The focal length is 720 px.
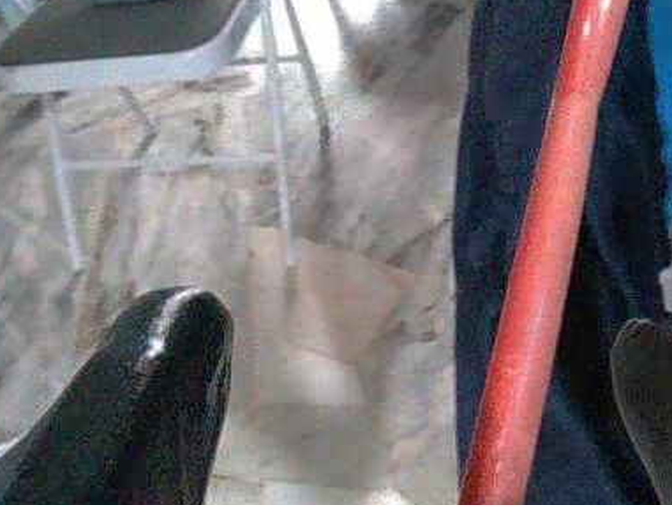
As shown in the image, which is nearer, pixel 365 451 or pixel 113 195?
pixel 365 451

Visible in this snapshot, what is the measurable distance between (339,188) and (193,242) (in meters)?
0.286

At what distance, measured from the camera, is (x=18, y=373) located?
1.128m

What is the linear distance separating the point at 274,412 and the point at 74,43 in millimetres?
593

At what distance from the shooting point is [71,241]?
1.264 metres

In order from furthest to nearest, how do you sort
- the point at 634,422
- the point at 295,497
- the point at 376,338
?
the point at 376,338, the point at 295,497, the point at 634,422

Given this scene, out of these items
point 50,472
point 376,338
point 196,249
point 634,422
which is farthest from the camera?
point 196,249

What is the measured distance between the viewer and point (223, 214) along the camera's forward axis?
1.331 m

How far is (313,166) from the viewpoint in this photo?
4.601ft

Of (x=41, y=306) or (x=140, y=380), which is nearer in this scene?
(x=140, y=380)

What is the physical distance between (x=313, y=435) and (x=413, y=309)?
0.260 m

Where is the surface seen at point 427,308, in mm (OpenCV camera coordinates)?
(144, 88, 1115)

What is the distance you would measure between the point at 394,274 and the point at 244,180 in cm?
38.9

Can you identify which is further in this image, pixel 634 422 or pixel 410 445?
pixel 410 445

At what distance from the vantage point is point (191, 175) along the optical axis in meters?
1.425

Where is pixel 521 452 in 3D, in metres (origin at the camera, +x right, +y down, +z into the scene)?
(0.028, 0.030, 0.104)

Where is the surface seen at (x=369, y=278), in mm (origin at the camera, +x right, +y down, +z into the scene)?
(56, 43, 1177)

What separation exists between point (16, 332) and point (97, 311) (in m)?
0.133

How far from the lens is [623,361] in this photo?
100 mm

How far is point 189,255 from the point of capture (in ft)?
4.150

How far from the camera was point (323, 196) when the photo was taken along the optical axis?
1.339m

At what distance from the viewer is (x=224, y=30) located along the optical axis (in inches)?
39.83

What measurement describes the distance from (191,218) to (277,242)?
0.184 metres
